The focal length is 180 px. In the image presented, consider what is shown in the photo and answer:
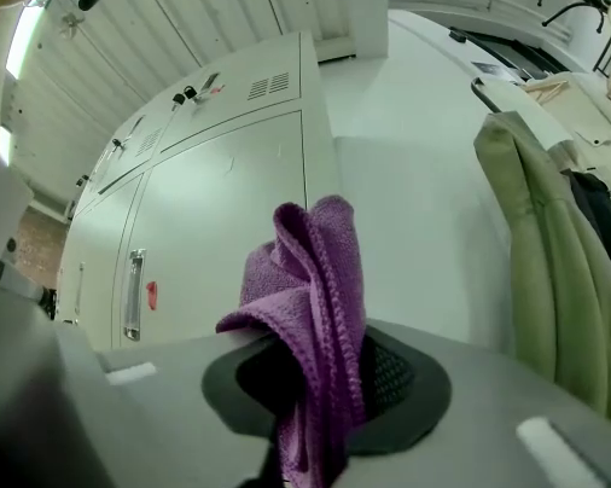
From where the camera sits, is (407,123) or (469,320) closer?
(469,320)

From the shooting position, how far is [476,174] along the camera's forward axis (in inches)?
19.75

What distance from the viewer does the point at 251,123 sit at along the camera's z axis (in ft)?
0.69

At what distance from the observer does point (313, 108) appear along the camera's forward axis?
0.19 metres

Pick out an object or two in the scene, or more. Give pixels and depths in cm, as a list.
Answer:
- door [230, 224]: 16.8 cm
- cloth [312, 319]: 7.6 cm

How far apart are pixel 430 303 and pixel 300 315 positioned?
57.3 centimetres

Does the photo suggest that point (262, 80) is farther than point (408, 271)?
No

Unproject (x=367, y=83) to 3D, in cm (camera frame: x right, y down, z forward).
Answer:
(34.1, -95.5, 80.7)

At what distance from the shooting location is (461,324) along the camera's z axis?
1.375 feet

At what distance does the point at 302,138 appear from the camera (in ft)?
0.58

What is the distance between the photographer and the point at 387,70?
2.637 feet

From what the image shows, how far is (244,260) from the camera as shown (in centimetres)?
15.2

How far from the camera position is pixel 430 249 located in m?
0.51

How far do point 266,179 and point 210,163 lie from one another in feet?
0.31

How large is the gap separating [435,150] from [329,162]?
29.07 inches

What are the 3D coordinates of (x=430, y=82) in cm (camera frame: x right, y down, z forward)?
(71.3, -96.1, 68.1)

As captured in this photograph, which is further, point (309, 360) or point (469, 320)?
point (469, 320)

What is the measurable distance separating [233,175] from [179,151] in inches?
6.01
